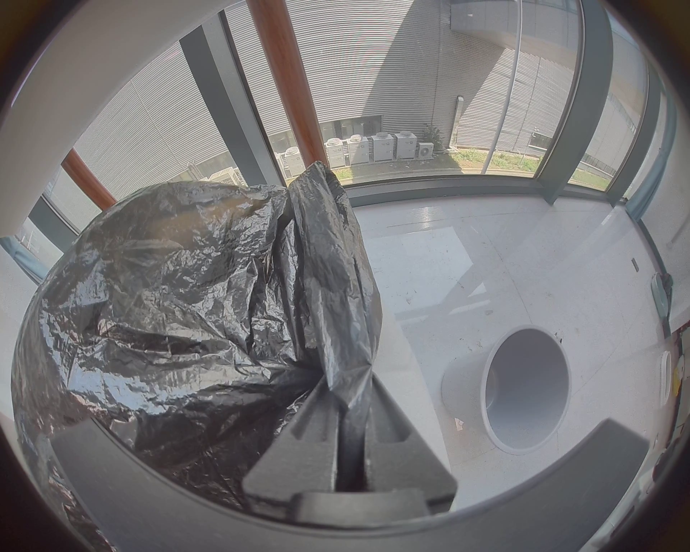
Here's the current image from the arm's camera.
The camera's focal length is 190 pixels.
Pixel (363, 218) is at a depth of 76 cm.
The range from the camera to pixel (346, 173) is 67 cm.
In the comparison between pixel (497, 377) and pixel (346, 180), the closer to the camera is pixel (497, 377).
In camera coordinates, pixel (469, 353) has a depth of 46 cm.
